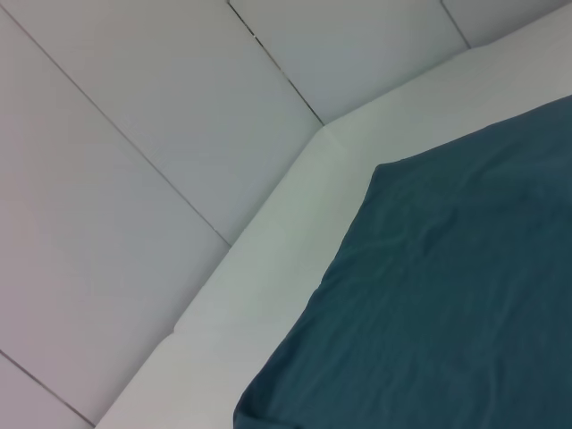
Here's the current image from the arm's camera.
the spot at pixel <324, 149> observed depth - 42.6 in
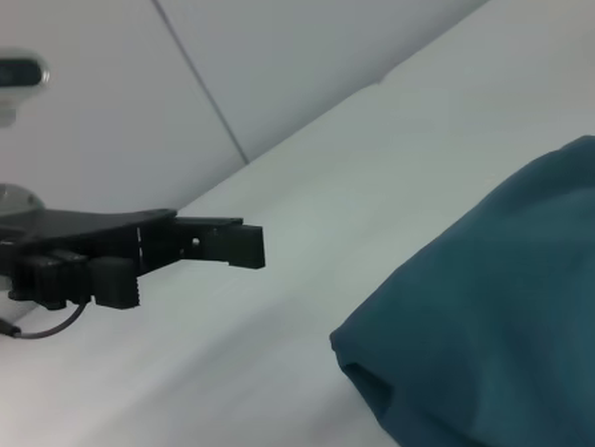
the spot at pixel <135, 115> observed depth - 34.7 in
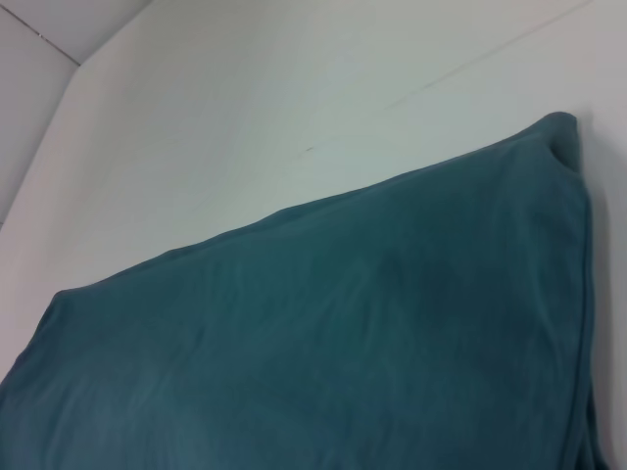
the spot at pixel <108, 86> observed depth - 38.6 in
